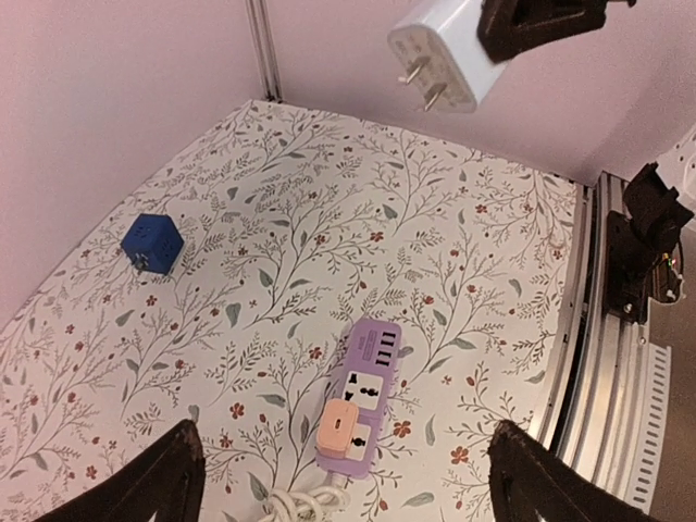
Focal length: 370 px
[request] If a depth cutoff kept only the closer of the plug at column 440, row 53 and the purple power strip, would the plug be kept?
[reply] yes
[request] For a time-of-flight sensor at the lens, would the plug or the purple power strip return its echo earlier? Answer the plug or the purple power strip.
[reply] the plug
[request] Which is safer from a crop that removes the top part of the photo, the plug or the purple power strip?
[reply] the purple power strip
